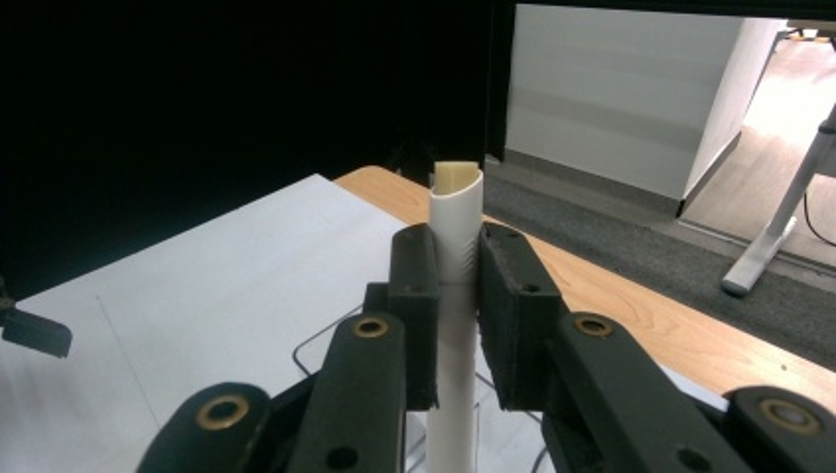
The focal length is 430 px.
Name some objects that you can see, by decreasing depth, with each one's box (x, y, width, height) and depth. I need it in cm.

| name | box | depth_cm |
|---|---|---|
| gray metal table leg | [722, 104, 114, 192] | 124.1 |
| white paper sheet | [0, 175, 404, 298] | 41.8 |

